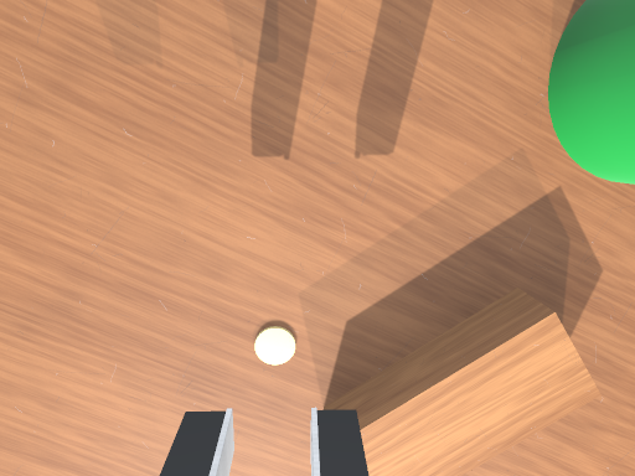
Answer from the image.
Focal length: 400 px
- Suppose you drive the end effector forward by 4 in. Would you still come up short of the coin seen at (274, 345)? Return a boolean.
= False
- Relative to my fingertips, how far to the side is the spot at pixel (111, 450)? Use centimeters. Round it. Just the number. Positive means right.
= -9
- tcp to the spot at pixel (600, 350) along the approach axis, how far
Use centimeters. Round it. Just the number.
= 6
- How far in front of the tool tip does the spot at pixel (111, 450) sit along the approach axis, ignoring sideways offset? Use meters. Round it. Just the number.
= 0.06
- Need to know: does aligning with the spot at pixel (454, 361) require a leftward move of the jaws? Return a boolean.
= False
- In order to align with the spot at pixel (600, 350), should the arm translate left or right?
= right
